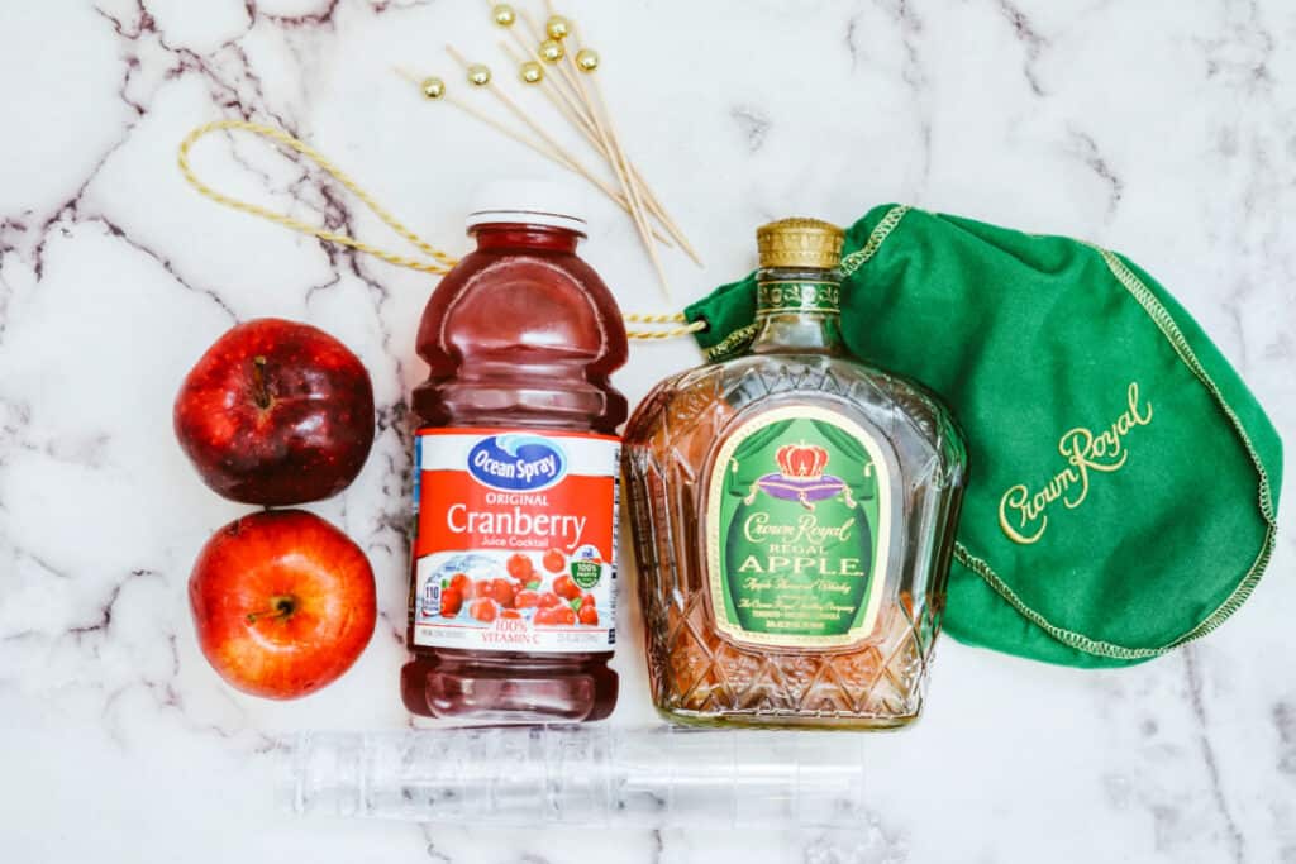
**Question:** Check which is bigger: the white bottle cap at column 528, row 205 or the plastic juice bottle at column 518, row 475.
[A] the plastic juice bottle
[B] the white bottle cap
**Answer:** A

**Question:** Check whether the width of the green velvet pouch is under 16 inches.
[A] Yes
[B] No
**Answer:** A

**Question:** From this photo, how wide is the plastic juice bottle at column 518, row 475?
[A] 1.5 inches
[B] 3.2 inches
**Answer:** B

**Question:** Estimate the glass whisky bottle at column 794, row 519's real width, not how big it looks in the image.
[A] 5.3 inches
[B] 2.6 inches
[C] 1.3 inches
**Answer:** A

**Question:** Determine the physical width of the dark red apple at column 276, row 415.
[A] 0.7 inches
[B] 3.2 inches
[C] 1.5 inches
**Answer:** B

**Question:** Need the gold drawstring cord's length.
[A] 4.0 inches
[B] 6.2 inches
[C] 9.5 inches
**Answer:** C

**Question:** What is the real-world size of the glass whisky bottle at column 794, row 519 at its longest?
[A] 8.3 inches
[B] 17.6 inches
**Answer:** A

